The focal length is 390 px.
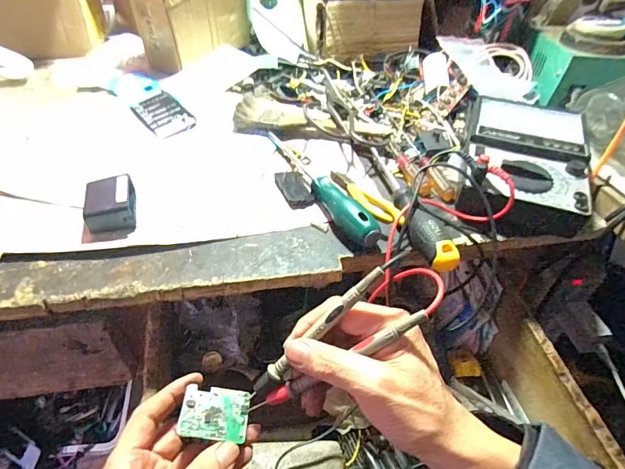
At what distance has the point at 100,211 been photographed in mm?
338

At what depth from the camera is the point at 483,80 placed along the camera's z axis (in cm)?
53.3

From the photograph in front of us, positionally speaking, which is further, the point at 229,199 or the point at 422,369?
the point at 229,199

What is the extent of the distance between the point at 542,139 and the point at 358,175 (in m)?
0.183

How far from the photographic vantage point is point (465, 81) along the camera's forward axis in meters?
0.527

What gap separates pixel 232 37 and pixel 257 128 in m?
0.216

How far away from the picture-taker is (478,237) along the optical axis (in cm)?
38.3

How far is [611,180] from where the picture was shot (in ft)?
1.450

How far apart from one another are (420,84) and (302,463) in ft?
1.585

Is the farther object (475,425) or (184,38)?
(184,38)

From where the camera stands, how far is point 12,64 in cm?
53.0

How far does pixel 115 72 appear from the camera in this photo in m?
0.584

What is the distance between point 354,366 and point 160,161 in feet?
1.030

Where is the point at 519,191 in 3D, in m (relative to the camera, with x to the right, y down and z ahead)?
(0.188, -0.039, 0.379)

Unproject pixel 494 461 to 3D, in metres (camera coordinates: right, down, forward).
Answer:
(0.112, 0.142, 0.257)

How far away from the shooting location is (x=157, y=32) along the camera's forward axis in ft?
1.752

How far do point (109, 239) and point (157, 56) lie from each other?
34.9 centimetres

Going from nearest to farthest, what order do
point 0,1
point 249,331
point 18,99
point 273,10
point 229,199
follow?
point 229,199 → point 249,331 → point 18,99 → point 0,1 → point 273,10

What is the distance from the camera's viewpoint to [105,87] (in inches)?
21.68

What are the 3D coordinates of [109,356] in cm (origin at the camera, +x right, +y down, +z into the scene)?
(-21.9, 13.1, 40.8)

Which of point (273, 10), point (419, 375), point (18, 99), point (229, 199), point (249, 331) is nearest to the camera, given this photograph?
point (419, 375)

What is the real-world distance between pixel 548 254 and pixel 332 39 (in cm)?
39.6

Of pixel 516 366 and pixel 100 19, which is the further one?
pixel 100 19
